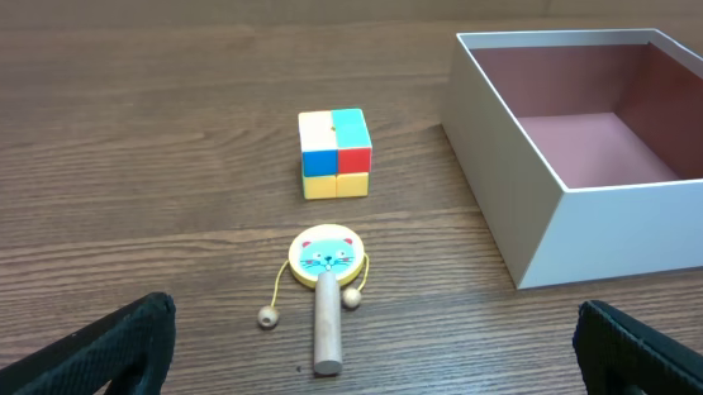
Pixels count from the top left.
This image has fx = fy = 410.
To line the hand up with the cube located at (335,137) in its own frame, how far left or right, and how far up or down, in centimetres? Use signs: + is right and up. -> [-3.0, -3.8]
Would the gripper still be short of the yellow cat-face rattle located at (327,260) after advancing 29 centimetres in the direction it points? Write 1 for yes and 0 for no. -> 0
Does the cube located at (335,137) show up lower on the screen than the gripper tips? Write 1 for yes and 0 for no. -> 0
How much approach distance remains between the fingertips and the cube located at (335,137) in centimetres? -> 20.7
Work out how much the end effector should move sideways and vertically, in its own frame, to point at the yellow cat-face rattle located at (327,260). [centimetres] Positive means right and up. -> [-3.1, -9.8]
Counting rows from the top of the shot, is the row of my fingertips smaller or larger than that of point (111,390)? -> smaller
